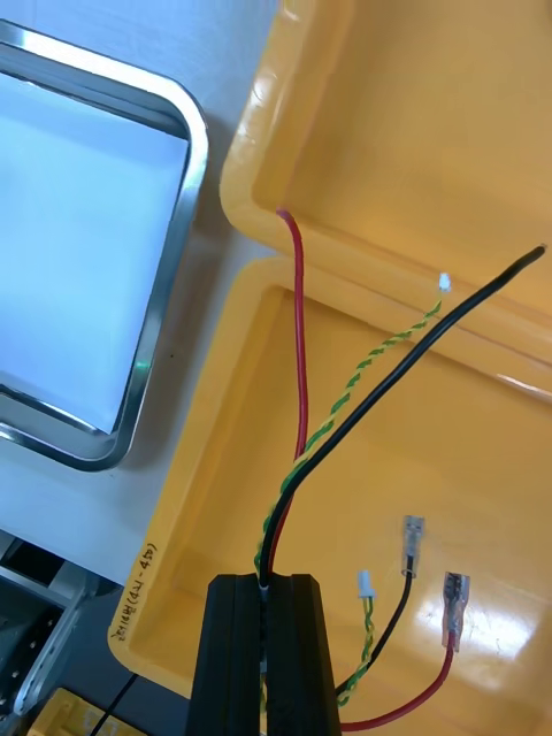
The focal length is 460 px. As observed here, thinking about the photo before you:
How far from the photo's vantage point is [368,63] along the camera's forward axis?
0.809ft

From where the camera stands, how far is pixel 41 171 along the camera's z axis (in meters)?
0.298

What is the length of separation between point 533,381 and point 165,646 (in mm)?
305

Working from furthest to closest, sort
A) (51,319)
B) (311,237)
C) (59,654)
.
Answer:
(59,654)
(51,319)
(311,237)

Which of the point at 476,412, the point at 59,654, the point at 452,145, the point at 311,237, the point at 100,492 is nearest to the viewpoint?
the point at 311,237

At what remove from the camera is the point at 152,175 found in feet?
0.934

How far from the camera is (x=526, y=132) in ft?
0.792

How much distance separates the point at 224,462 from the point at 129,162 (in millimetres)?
211

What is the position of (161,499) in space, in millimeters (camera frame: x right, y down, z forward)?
(-63, 80, 273)

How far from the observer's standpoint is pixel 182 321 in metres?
0.310

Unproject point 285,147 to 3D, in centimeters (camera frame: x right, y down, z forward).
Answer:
(1.0, -11.4, 23.5)

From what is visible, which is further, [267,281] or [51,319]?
[51,319]

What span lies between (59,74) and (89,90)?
18 mm

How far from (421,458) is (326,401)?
2.90 inches

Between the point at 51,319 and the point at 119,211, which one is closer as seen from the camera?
the point at 119,211

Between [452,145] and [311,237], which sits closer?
[311,237]

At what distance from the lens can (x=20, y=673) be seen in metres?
0.605

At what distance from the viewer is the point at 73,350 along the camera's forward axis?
33.0 centimetres

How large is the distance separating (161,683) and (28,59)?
1.365ft

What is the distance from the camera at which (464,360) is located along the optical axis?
220mm

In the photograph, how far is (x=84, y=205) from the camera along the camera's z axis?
298mm

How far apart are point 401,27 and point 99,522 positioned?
39.9cm

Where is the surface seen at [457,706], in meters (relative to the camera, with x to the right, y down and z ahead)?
(0.149, 0.265, 0.350)
